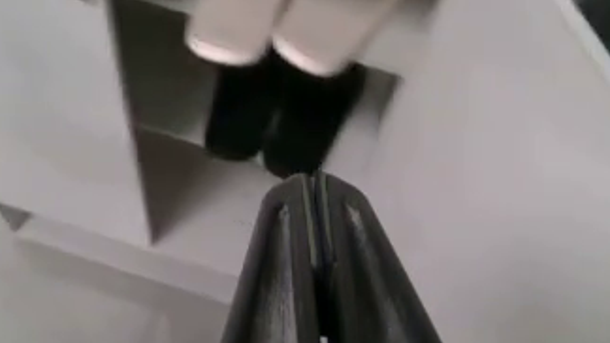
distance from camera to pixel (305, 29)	587 millimetres
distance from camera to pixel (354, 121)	827 millimetres
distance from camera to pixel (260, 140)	792 millimetres
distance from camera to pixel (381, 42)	598 millimetres
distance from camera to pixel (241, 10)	593 millimetres
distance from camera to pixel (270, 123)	798 millimetres
